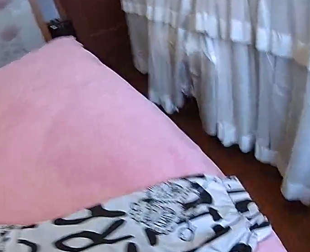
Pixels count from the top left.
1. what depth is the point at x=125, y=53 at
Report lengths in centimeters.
260.5 cm
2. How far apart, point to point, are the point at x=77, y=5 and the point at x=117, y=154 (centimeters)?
254.5 cm
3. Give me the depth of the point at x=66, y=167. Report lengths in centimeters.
50.2 cm
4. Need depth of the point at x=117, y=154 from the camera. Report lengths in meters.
0.502 m
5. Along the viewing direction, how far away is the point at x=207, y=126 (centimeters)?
123.2 cm
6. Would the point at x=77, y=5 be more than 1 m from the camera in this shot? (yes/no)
yes
